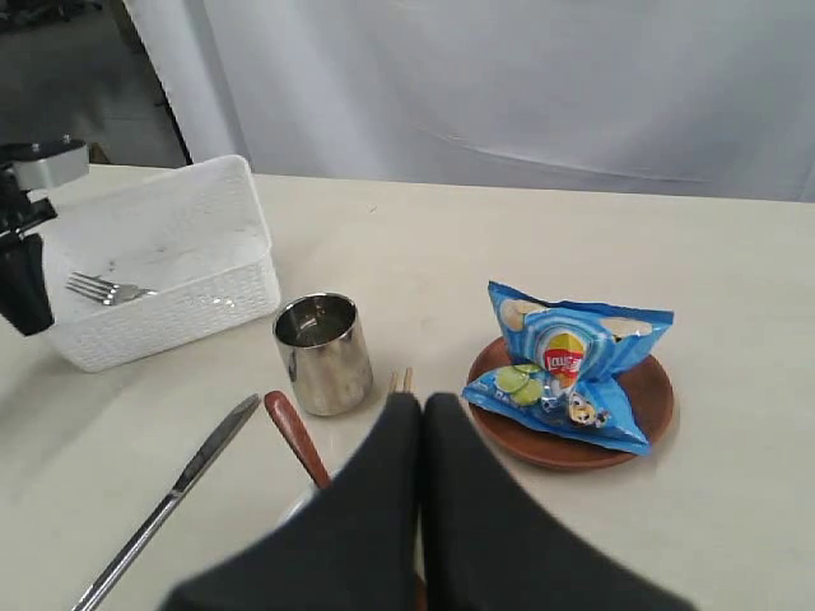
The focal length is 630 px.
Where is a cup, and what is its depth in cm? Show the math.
Pixel: (318, 331)
Edge pixels: (307, 295), (341, 411)
Apparent size = √((341 - 307)² + (411 - 295)²) = 121 px
Actual size ≈ 9.8 cm
Depth = focal length × actual size / apparent size = 630 × 9.8 / 121 = 51.0 cm
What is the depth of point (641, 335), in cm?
42.6
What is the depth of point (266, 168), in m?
1.167
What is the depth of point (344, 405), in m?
0.495
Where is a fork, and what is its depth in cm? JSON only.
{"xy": [108, 293], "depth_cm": 68.1}
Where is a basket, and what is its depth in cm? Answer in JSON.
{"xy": [185, 234], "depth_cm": 70.6}
